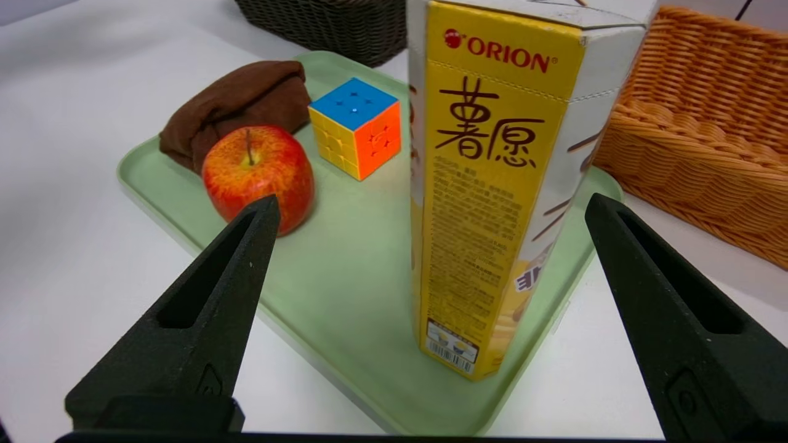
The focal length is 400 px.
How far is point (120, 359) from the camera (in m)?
0.065
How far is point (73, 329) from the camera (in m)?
0.272
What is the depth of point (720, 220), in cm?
30.4
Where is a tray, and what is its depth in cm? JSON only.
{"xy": [335, 299], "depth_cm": 28.1}
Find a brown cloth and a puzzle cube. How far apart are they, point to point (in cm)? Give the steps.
Brown cloth: at (258, 96), depth ~ 34.7 cm
Puzzle cube: at (354, 114), depth ~ 32.1 cm
Offset across the image ~ 8.9 cm
Depth offset = 34.7 - 32.1 = 2.6 cm
Total distance = sqrt(offset across the image**2 + depth offset**2) = sqrt(8.9**2 + 2.6**2) = 9.3 cm
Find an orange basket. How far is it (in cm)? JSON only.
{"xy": [693, 149], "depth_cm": 25.1}
